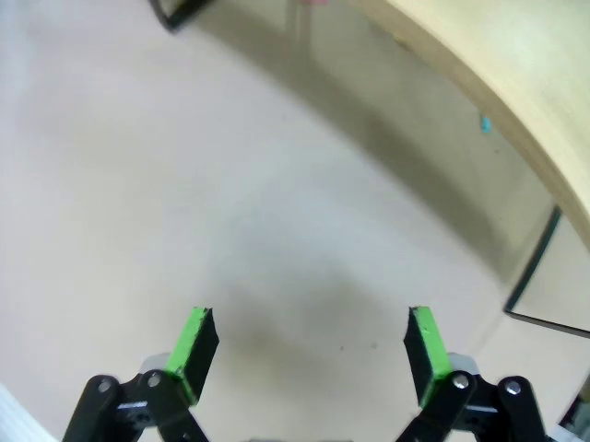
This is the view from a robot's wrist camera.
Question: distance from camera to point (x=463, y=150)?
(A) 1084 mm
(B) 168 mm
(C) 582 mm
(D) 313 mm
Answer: D

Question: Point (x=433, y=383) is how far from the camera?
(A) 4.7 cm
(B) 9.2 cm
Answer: B

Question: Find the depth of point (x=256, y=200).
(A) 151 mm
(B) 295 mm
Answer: B

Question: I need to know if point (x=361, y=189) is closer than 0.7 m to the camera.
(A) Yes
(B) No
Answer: A

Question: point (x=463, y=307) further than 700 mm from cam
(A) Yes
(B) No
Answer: B

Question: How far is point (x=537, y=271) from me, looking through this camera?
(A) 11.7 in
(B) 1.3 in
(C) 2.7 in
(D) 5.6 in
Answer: A

